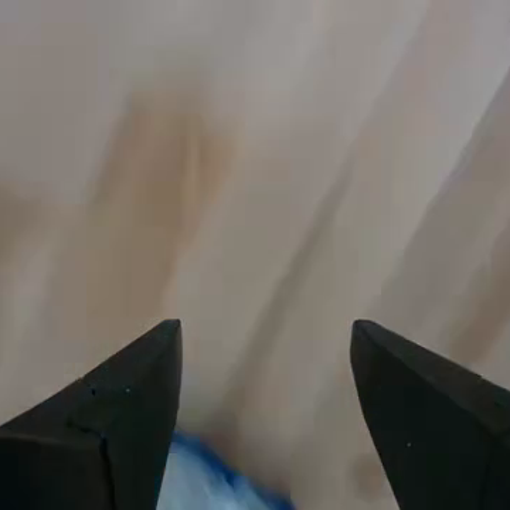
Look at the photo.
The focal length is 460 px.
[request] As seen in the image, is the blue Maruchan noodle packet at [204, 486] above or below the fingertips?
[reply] In the image, the blue Maruchan noodle packet at [204, 486] is below the fingertips.
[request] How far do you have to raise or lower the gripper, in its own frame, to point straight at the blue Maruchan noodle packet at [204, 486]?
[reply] The gripper should go 10.2 centimetres down.
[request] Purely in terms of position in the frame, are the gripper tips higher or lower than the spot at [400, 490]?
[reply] The gripper tips are higher in the frame.
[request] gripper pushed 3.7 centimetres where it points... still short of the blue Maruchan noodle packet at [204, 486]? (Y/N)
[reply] Y
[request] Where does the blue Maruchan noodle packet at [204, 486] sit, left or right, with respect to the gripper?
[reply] Confirmed: left.
